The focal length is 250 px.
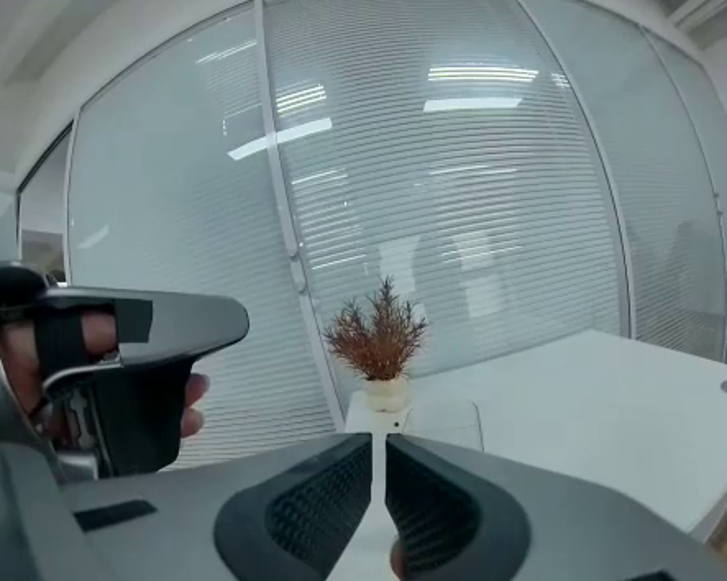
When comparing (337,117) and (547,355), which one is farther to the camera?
(337,117)

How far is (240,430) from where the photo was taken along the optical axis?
27.80 inches

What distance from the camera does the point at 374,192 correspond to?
0.677 metres

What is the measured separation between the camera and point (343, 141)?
683mm

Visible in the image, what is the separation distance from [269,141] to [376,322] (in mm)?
629

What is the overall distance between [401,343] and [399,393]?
10.9 centimetres

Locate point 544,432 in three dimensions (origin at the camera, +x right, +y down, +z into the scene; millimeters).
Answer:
(297, 230, 308)

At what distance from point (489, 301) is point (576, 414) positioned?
389 millimetres

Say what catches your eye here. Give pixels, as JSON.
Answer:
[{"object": "holder", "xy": [450, 427]}]

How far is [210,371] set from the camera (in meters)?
0.712

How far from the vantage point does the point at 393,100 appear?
670 mm

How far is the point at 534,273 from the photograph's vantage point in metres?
0.642

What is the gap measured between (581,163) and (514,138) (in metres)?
0.262

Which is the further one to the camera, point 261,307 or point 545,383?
point 261,307

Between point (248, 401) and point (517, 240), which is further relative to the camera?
point (248, 401)

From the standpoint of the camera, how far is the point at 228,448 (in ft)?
2.331

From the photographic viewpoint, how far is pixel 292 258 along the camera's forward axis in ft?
2.190

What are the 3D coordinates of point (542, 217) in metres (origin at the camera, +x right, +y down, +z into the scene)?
(0.536, -0.233, 0.636)
